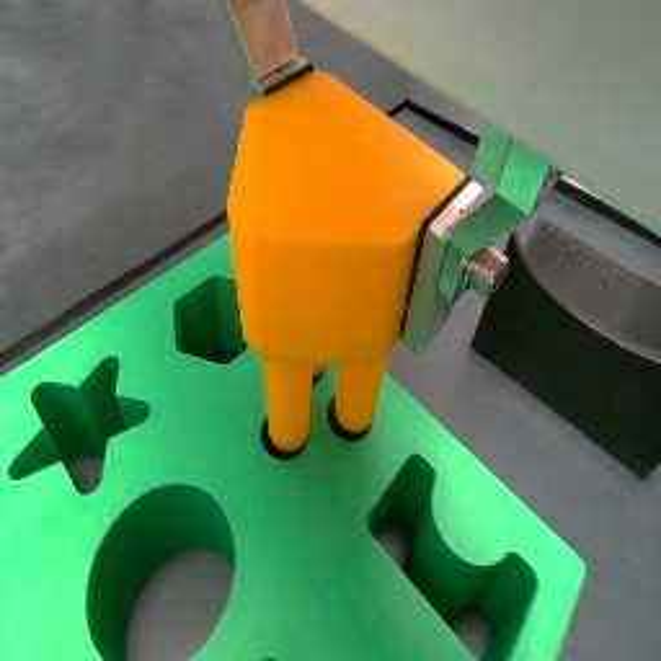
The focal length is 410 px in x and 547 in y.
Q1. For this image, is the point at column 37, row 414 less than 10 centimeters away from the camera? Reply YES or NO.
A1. NO

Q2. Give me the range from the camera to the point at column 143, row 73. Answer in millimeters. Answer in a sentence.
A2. The z-distance from the camera to the point at column 143, row 73 is 310 millimeters.

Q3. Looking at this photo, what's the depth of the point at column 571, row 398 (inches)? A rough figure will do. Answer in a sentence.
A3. In this image, the depth of the point at column 571, row 398 is roughly 10 inches.

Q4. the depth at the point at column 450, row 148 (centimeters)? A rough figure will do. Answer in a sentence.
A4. The point at column 450, row 148 sits 46 centimeters from the camera.

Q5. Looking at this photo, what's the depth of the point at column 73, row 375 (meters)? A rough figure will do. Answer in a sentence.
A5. Looking through the camera, the point at column 73, row 375 is about 0.19 meters away.

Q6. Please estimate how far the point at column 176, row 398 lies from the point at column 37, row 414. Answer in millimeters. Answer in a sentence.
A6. distance from the point at column 176, row 398 to the point at column 37, row 414 is roughly 61 millimeters

